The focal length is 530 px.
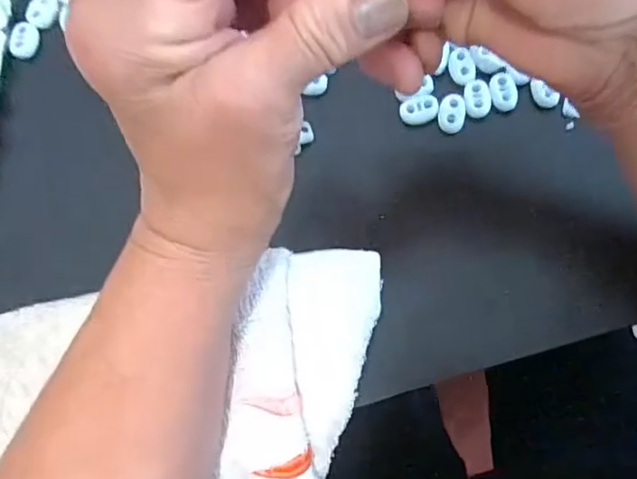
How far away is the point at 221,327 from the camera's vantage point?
0.722 ft

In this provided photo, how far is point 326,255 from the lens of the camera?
0.279m

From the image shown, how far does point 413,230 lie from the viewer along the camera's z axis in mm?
297

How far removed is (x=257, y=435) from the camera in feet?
0.832

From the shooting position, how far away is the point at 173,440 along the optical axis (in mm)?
212

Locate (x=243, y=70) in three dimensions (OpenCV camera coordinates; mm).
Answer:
(-20, -48, 162)

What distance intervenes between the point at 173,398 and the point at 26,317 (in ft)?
0.360

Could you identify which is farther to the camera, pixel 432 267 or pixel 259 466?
pixel 432 267

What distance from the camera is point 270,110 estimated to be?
17.0cm

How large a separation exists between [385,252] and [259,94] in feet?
0.499

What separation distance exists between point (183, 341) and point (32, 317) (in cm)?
11.0

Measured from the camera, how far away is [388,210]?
30.2cm

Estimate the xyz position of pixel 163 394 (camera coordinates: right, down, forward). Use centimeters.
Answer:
(-5.5, 5.7, 20.7)

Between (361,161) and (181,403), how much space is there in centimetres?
16.3

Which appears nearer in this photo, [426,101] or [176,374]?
[176,374]

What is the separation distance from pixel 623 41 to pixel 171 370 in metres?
0.198

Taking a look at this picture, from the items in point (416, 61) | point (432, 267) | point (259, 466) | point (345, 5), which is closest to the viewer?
point (345, 5)

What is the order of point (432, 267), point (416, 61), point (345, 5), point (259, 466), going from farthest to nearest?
point (432, 267)
point (259, 466)
point (416, 61)
point (345, 5)

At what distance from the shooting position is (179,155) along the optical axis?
0.578ft

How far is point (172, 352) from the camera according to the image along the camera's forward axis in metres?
0.208

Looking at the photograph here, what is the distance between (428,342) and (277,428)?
0.086 metres

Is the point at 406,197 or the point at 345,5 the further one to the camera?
the point at 406,197

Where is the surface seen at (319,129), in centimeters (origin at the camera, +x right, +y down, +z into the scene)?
(0.3, -6.3, 31.5)
